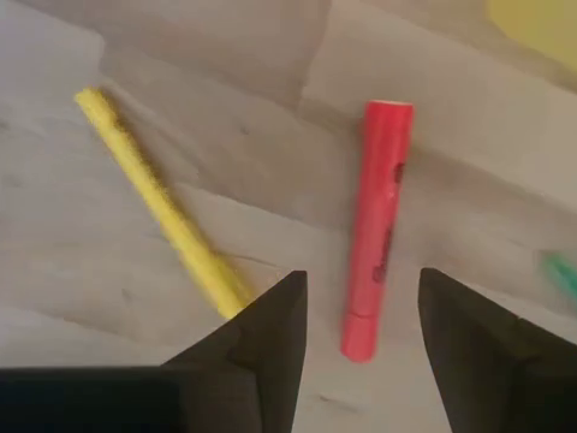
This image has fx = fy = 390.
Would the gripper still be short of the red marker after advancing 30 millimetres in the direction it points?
Yes.
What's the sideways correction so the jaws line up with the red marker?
Looks like 8 millimetres right.
